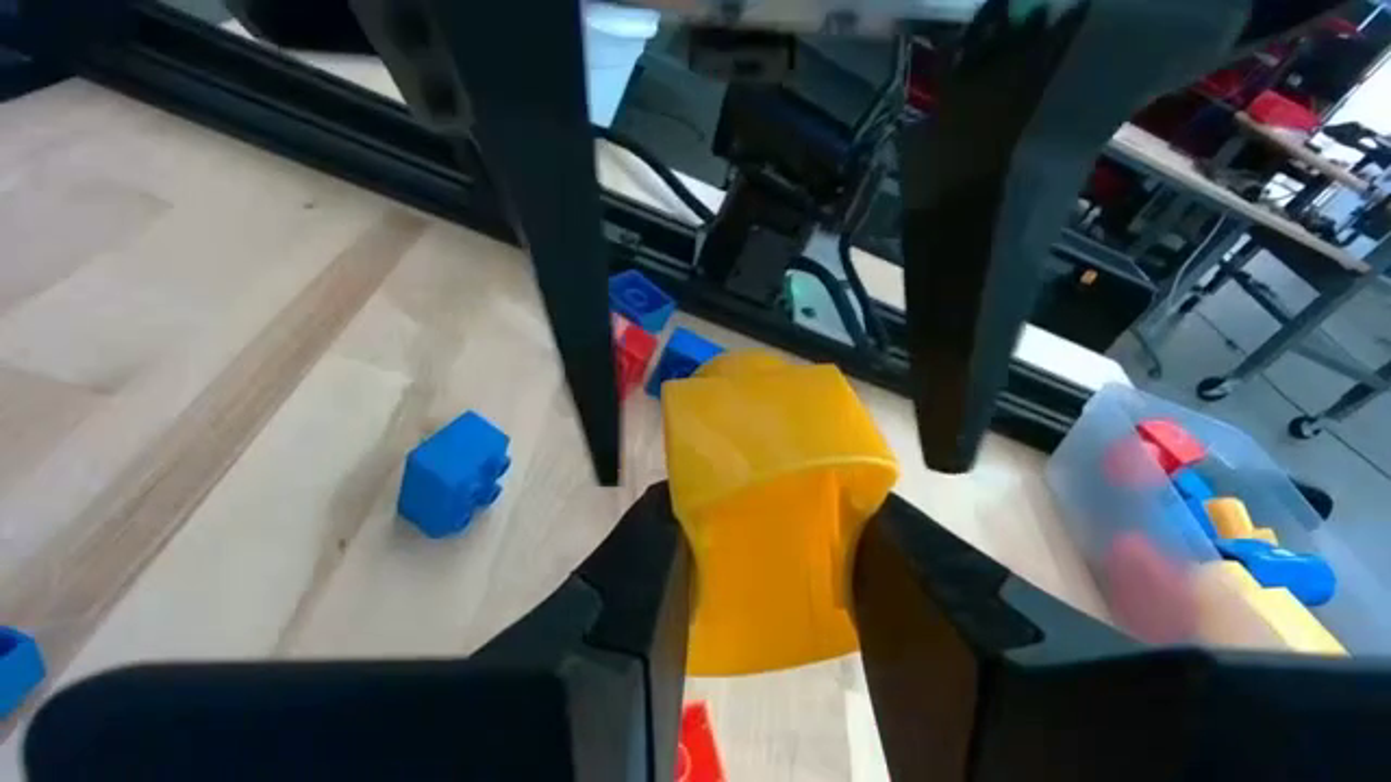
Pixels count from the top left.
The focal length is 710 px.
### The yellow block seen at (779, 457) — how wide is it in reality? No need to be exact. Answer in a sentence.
The yellow block seen at (779, 457) has a width of 0.03 m.

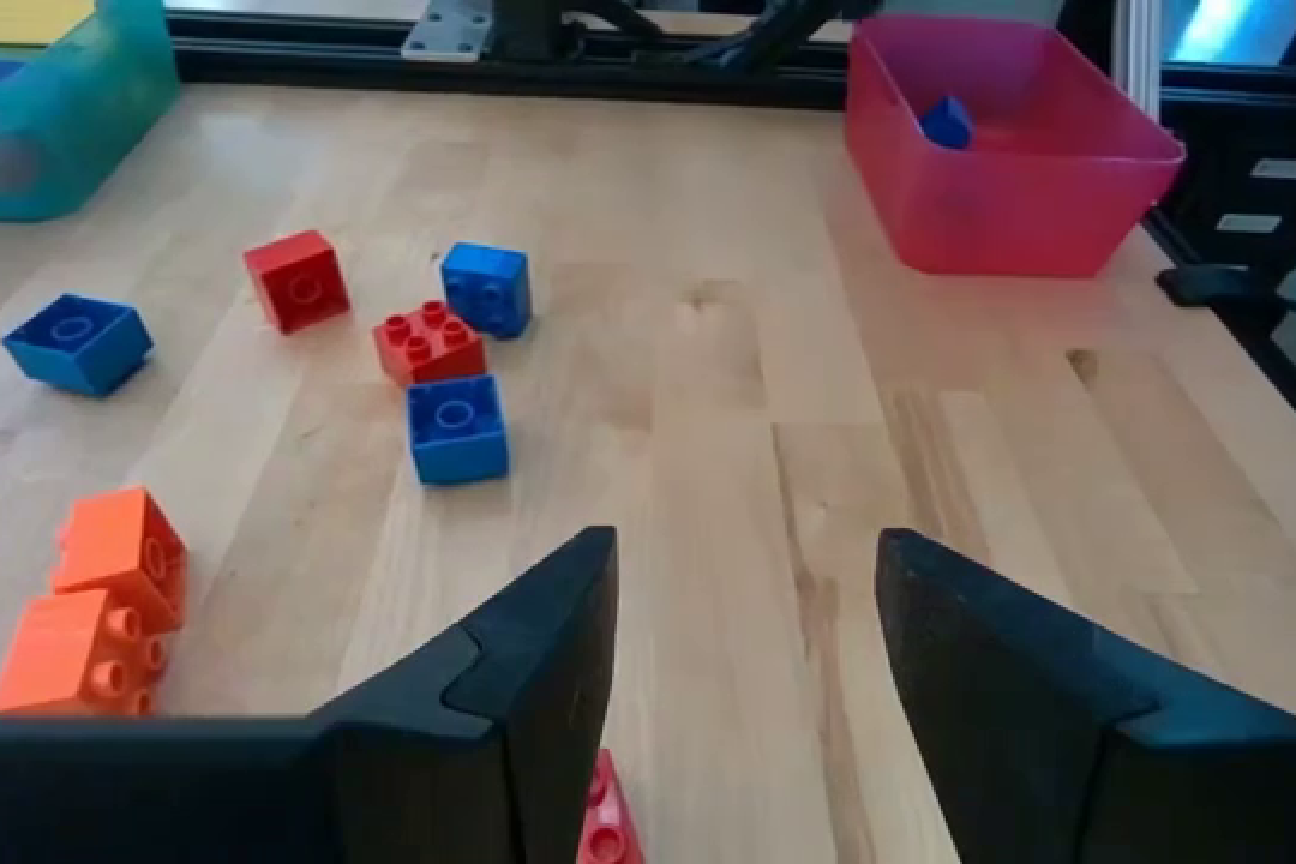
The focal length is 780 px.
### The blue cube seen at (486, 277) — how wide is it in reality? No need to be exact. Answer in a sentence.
The blue cube seen at (486, 277) has a width of 0.03 m.

